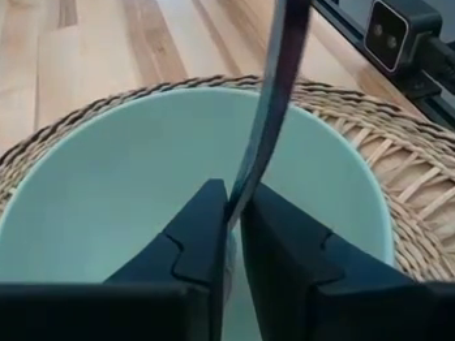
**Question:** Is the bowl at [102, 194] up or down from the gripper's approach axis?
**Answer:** down

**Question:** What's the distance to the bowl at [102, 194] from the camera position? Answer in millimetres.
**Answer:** 228

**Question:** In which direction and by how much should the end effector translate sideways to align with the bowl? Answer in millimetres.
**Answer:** 61 left

